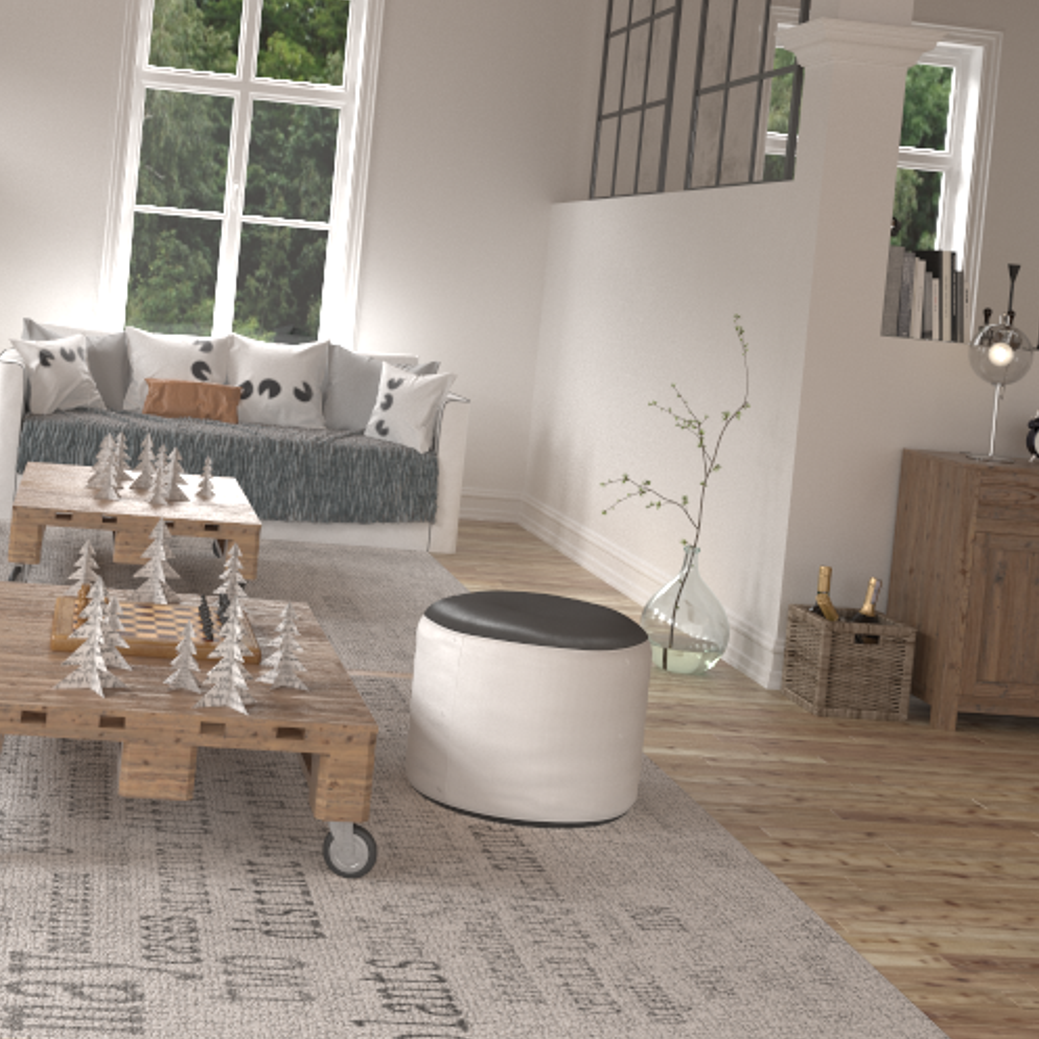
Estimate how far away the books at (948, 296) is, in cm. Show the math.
Edge pixels: (947, 251), (949, 340)
True size ~ 27.4 cm
Size in the image = sqrt((949 - 947)**2 + (340 - 251)**2) = 89 px
Focal length ~ 1850 px
Distance from the camera = focal length * true size / size in the image = 1850 * 27.4 / 89 = 569.6 cm
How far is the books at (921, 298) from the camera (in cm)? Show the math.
Edge pixels: (921, 260), (919, 338)
True size ~ 24.1 cm
Size in the image = sqrt((921 - 919)**2 + (338 - 260)**2) = 78 px
Distance from the camera = focal length * true size / size in the image = 1850 * 24.1 / 78 = 571.6 cm
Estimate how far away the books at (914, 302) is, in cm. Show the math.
Edge pixels: (915, 255), (911, 338)
True size ~ 25.5 cm
Size in the image = sqrt((915 - 911)**2 + (338 - 255)**2) = 83 px
Distance from the camera = focal length * true size / size in the image = 1850 * 25.5 / 83 = 568.4 cm
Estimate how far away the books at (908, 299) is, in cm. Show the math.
Edge pixels: (914, 254), (908, 338)
True size ~ 25.8 cm
Size in the image = sqrt((914 - 908)**2 + (338 - 254)**2) = 84 px
Distance from the camera = focal length * true size / size in the image = 1850 * 25.8 / 84 = 568.2 cm
